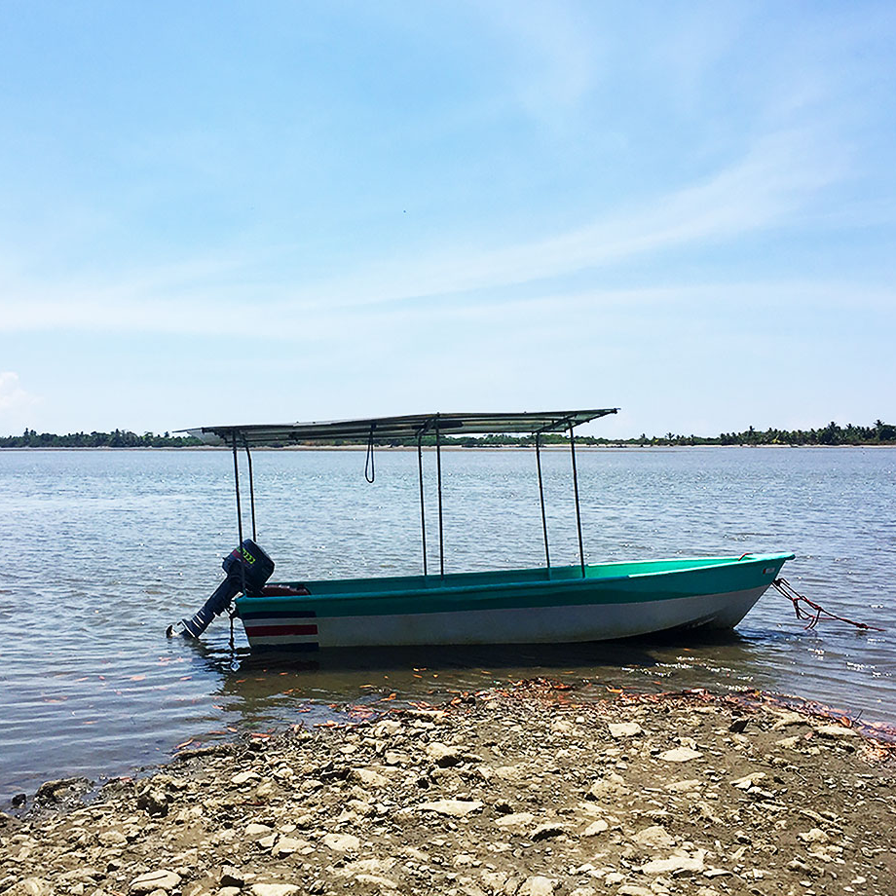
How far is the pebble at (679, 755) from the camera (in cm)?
734.4
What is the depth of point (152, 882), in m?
5.266
